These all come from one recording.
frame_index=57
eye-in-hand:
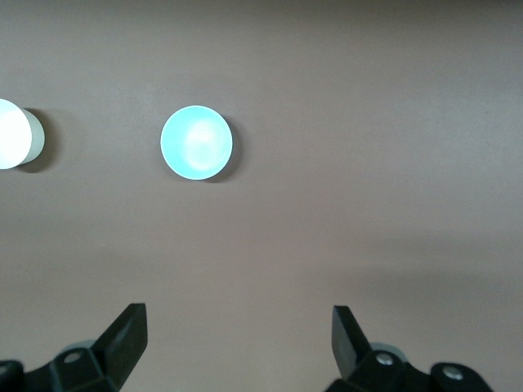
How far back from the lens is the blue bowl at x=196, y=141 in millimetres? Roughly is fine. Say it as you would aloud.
Five hundred fifty-six millimetres.
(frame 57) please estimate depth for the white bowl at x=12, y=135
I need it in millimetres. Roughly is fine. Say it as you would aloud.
Five hundred forty-four millimetres.
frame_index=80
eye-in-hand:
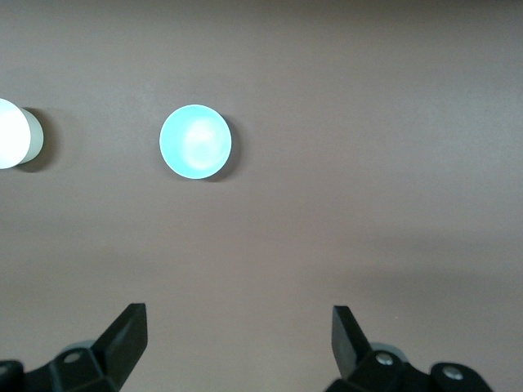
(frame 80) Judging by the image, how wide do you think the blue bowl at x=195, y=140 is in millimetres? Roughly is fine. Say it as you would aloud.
One hundred twenty-two millimetres.
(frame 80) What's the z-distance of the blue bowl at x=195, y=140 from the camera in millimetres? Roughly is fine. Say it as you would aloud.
Five hundred fifty-six millimetres.
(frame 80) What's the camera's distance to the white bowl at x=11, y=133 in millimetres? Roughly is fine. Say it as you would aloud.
Five hundred forty-three millimetres.
